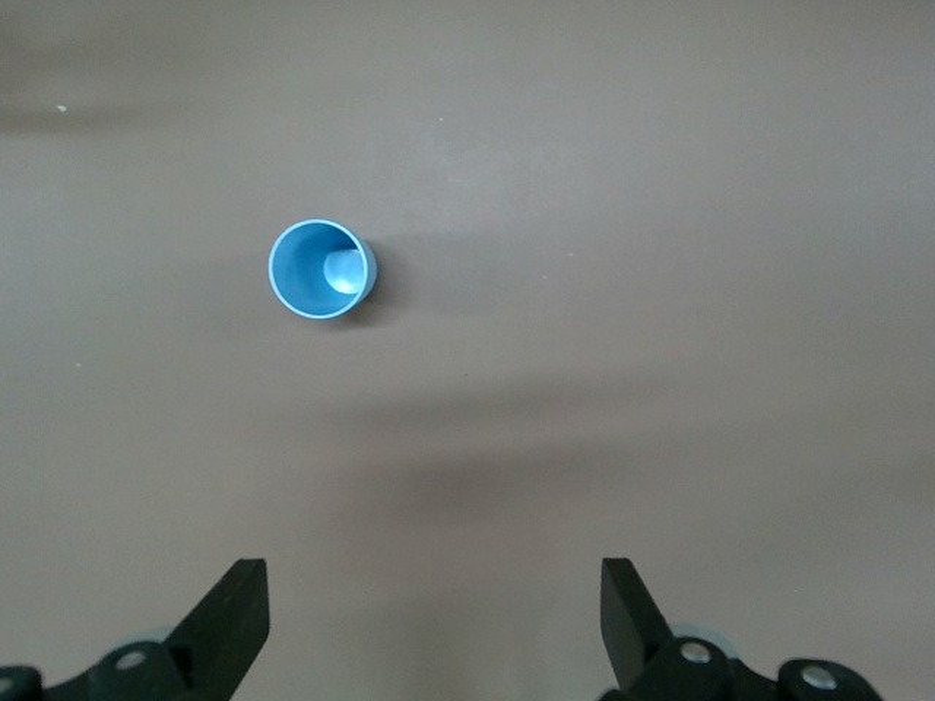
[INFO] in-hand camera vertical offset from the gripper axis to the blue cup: up 113mm
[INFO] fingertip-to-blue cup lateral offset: left 135mm
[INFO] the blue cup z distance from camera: 551mm
